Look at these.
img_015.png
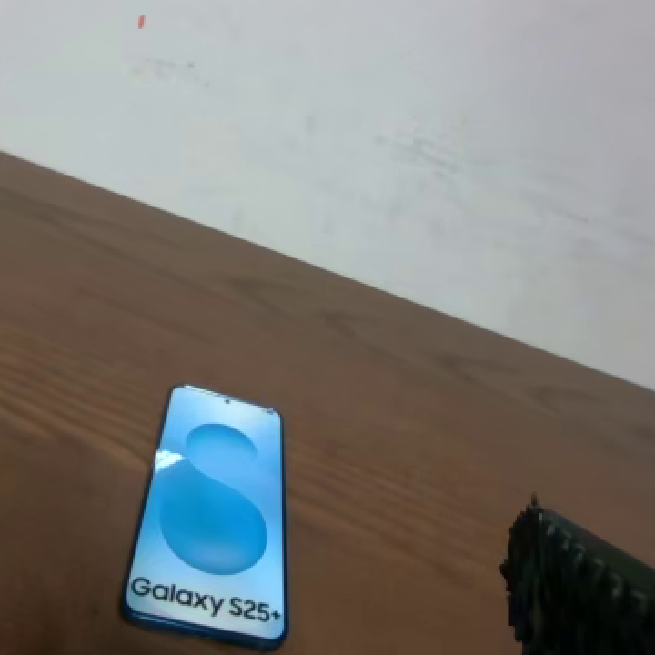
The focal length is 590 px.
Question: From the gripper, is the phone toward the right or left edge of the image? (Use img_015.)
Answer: left

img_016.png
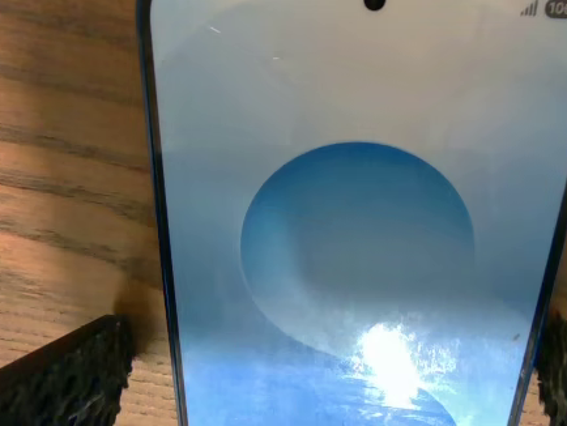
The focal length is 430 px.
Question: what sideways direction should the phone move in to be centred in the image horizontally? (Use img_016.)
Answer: left

